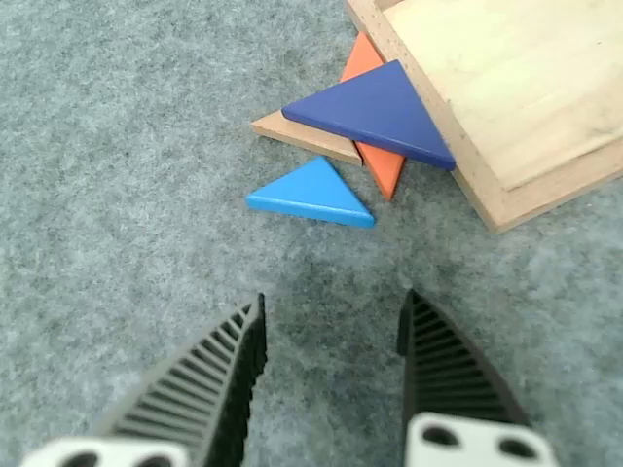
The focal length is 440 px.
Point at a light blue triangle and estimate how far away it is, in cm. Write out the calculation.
Position in the image: (316, 193)
Edge pixels: (309, 217), (319, 157)
Size in pixels = sqrt((319 - 309)**2 + (217 - 157)**2) = 61 px
Actual size ~ 2.2 cm
Depth = focal length * actual size / size in pixels = 440 * 2.2 / 61 = 15.9 cm
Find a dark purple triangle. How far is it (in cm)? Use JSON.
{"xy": [375, 111], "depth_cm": 14.4}
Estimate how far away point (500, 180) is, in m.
0.141
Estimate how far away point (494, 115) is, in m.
0.145
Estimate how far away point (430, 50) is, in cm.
15.0
